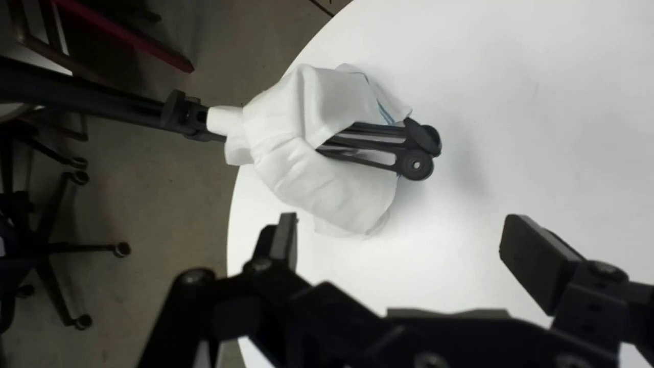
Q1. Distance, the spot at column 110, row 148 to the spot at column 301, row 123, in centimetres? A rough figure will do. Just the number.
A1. 165

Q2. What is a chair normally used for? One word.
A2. Sitting

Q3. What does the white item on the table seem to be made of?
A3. It seems to be made of fabric.

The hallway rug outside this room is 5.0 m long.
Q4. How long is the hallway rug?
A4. The hallway rug is 5.0 m long.

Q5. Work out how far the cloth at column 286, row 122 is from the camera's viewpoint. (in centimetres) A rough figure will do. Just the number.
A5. 31

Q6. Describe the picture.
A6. A black gripper hovers over a round white table where a black-tipped tool on a pole is wrapped in a white cloth, with chair parts visible on the floor at the left.

